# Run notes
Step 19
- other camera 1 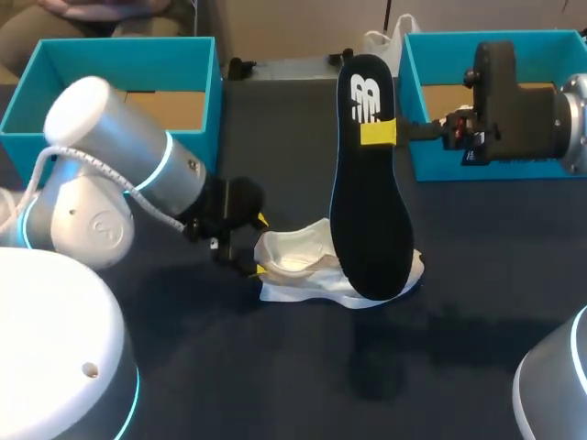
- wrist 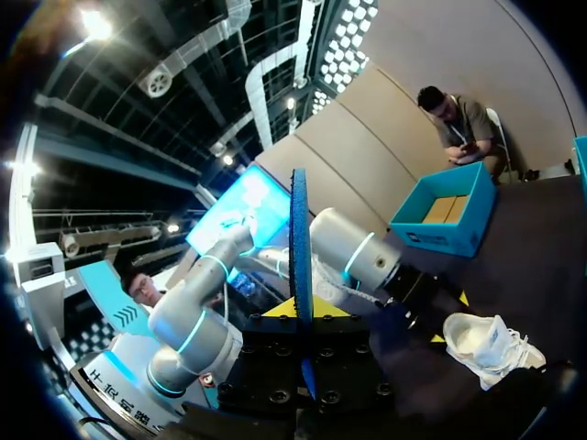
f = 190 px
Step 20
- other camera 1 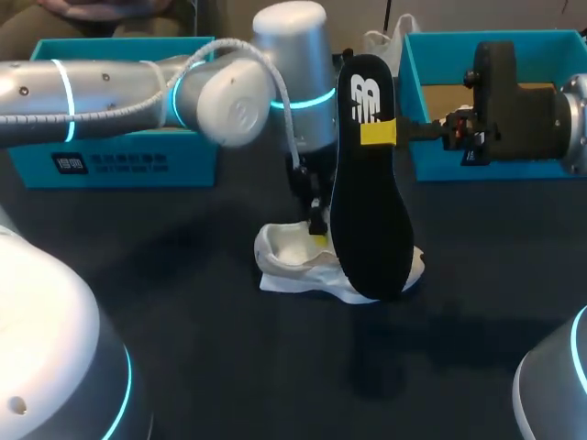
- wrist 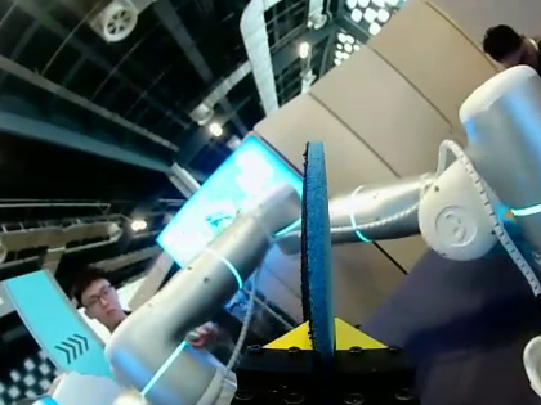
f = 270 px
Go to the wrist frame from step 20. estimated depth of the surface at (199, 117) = 6.05 m
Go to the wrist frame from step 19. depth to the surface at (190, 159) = 5.28 m
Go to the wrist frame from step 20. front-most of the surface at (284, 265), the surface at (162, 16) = the surface at (284, 265)
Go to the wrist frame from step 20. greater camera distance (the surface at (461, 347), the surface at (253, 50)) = the surface at (253, 50)
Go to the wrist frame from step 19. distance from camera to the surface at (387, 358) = 0.42 m
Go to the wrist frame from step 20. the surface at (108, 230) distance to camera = 6.09 m
